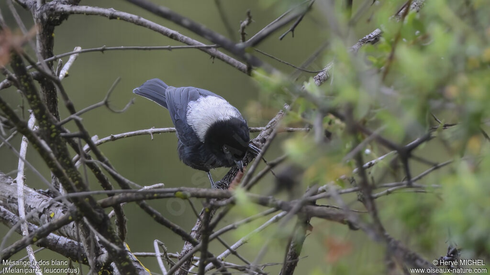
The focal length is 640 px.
From this vantage point, how far off is the perching bird near (202, 126)?
=> 645 mm.
Is the thin twig near (21, 191) further away from the camera than the point at (355, 68)?
=> Yes.
Where along the depth axis is the point at (488, 37), counting from the camera?
=> 315 mm.
Find the distance between the point at (296, 147) and the camera.
=> 314 mm.
From this vantage point, how far off is the point at (487, 50)?
=> 310 mm.
